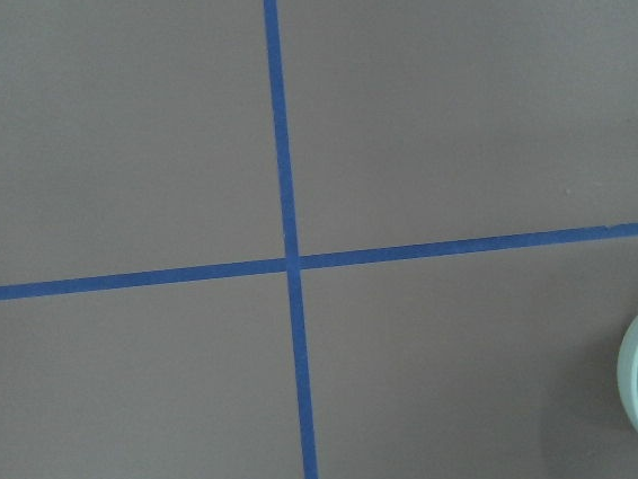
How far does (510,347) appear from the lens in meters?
0.38

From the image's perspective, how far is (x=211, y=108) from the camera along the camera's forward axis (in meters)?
0.39

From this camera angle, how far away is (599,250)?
1.249 ft

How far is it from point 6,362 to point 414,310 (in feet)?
0.97

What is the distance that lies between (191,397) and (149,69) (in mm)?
239

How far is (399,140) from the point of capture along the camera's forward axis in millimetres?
384

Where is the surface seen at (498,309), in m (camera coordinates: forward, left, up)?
(0.380, -0.131, -0.051)

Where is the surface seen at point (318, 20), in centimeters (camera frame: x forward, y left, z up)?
(38.6, 0.0, 16.0)

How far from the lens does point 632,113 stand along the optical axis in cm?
38.4

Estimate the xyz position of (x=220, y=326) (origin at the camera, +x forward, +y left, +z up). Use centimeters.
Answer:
(38.0, 7.1, -6.3)

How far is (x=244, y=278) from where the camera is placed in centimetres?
38.1

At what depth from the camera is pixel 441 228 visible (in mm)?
382

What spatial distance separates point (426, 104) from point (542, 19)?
0.11 meters

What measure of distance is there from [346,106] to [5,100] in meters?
0.25

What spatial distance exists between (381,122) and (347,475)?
10.13 inches

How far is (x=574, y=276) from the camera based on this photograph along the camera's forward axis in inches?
14.97

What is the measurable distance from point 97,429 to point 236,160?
21.8cm

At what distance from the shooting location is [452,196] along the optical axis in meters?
0.38
